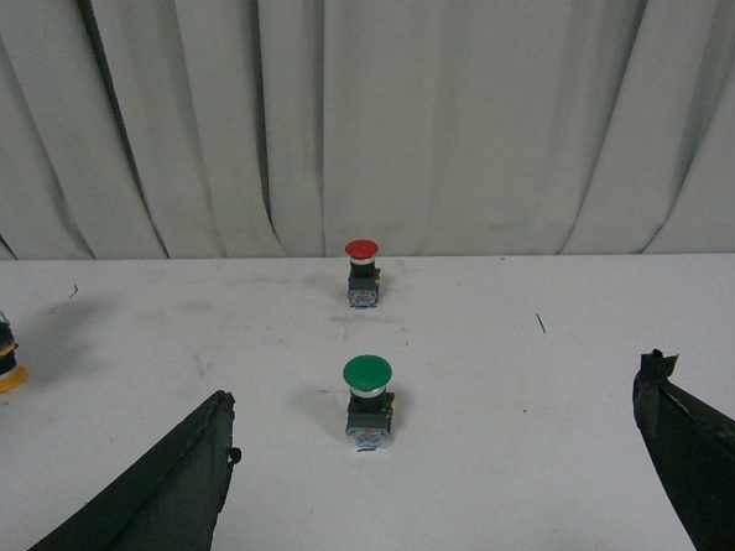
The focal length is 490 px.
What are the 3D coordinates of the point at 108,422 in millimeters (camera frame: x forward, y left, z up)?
(453, 239, -136)

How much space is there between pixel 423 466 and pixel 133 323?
38.8 cm

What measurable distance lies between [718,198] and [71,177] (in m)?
0.840

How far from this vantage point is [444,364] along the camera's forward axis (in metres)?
0.509

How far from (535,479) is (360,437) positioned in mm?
144

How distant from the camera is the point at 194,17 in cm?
52.0

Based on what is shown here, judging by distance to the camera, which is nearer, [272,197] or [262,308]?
[262,308]

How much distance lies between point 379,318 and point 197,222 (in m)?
0.295

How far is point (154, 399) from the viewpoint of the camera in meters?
0.478

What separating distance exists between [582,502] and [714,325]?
32.1 centimetres

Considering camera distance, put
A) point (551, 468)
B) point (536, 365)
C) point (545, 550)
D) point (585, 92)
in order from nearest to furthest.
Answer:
point (545, 550)
point (551, 468)
point (536, 365)
point (585, 92)

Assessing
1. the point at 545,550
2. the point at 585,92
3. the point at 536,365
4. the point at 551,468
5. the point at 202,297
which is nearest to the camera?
the point at 545,550

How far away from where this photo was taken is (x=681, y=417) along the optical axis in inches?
3.33

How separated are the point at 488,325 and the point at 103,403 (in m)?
0.411

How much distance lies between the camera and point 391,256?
711mm

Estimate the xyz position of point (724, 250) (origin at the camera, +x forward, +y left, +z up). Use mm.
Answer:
(686, -508, 35)

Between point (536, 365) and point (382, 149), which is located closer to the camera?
point (536, 365)

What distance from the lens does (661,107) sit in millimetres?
555

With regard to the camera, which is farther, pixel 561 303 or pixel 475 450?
pixel 561 303

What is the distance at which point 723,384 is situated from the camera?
47.2cm

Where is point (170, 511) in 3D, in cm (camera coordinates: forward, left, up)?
(7.7, 3.1, -3.7)

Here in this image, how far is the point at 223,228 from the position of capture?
0.685 meters

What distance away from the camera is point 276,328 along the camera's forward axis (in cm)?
57.1
